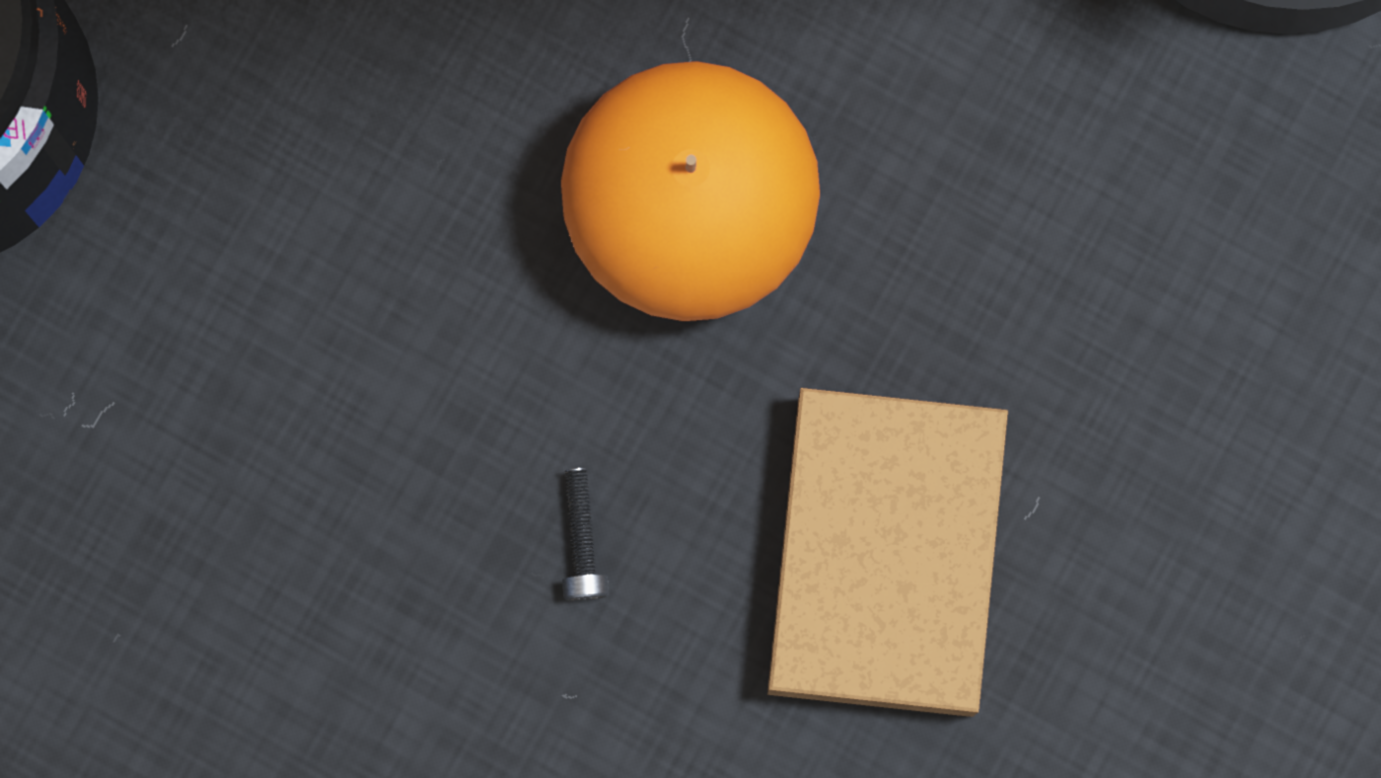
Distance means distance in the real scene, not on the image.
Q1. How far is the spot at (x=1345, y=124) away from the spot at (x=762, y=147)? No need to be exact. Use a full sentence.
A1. The distance separating the spot at (x=1345, y=124) and the spot at (x=762, y=147) is roughly 162 mm.

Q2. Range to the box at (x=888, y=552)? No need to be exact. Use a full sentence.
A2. The photo places the box at (x=888, y=552) at a depth of 1008 mm.

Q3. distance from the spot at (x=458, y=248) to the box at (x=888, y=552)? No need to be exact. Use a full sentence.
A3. Going straight from the spot at (x=458, y=248) to the box at (x=888, y=552) covers 136 mm.

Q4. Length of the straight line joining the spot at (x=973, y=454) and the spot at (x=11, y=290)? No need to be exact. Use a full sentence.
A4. Taking depth into account, the spot at (x=973, y=454) and the spot at (x=11, y=290) are 248 mm apart.

